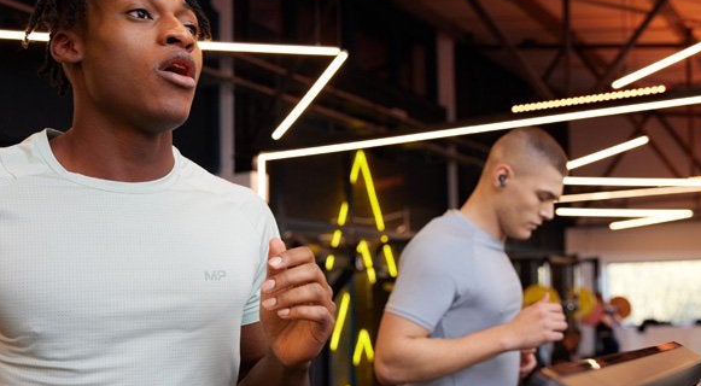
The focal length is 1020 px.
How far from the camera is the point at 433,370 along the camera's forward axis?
230 cm

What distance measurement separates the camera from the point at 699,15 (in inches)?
382

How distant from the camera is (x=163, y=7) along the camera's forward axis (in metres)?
1.40

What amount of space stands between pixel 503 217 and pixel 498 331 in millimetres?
419

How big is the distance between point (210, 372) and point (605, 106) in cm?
279

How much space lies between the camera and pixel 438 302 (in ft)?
7.82

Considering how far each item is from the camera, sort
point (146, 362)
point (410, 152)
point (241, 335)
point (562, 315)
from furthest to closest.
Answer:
point (410, 152)
point (562, 315)
point (241, 335)
point (146, 362)

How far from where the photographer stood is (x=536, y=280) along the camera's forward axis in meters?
15.2

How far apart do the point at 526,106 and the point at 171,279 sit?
9.59 ft

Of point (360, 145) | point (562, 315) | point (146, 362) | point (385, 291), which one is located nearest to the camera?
point (146, 362)

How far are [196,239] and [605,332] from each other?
37.4ft

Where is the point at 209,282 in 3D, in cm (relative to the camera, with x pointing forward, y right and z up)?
(133, -18, -12)

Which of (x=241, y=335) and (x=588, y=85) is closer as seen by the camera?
(x=241, y=335)

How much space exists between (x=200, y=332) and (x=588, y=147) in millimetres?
16699

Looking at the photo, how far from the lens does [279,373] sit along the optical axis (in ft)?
4.55

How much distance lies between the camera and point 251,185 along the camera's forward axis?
7523 mm

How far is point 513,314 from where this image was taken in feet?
8.40

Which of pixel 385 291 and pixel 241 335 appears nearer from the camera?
pixel 241 335

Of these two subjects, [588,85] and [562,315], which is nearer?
[562,315]

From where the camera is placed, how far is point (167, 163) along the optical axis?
4.72 ft

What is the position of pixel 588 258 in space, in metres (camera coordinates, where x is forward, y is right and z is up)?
(17.01, 3.92, -1.09)

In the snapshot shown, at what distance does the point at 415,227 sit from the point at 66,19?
1031cm

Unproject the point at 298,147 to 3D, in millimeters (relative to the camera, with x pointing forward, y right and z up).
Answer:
(4789, -243, 212)
